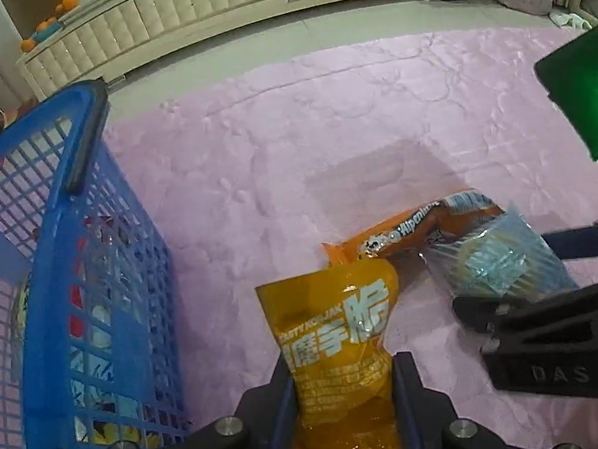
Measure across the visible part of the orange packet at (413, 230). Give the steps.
Actual span ≈ 2.1 cm
Opposite edges: (406, 211), (419, 246)
Span in the image = √((419 - 406)² + (246 - 211)²) = 37 px
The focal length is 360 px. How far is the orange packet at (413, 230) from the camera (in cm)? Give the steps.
Distance = focal length × actual span / span in the image = 360 × 2.1 / 37 = 20.4 cm
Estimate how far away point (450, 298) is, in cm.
19.5
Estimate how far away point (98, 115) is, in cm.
11.7
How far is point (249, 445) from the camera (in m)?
0.073
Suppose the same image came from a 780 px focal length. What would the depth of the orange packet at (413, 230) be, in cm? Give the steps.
Distance = focal length × actual span / span in the image = 780 × 2.1 / 37 = 44.3 cm
